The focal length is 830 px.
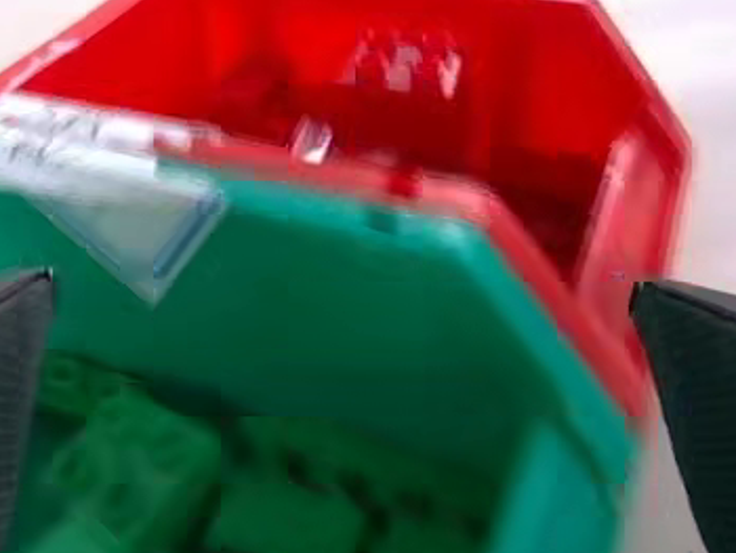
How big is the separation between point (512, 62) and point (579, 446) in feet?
0.467

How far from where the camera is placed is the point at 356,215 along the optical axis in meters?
0.163

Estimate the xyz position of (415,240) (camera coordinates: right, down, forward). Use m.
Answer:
(0.009, -0.007, 0.158)

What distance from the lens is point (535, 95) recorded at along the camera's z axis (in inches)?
10.46

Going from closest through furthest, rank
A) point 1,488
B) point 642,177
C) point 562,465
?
point 1,488
point 562,465
point 642,177

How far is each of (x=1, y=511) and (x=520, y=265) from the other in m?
0.107

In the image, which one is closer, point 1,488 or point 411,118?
point 1,488

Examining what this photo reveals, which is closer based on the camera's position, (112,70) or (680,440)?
(680,440)

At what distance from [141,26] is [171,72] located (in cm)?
2.1

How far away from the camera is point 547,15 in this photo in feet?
0.828

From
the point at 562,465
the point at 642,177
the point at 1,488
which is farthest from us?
the point at 642,177

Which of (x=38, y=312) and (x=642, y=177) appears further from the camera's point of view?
(x=642, y=177)

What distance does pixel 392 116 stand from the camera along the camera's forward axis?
284mm

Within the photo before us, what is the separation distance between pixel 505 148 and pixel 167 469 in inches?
6.10

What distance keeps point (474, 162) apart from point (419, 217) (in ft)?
0.428

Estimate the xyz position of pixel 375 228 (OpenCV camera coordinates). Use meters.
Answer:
(0.001, -0.009, 0.161)

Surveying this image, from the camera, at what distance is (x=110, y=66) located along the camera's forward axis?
0.254 m

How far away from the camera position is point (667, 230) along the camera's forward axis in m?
0.251

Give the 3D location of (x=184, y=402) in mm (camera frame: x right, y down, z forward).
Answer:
(-48, 33, 214)

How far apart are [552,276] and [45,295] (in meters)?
0.101

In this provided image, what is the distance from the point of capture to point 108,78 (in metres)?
0.254

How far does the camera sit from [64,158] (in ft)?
0.597

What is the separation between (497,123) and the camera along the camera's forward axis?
0.275m
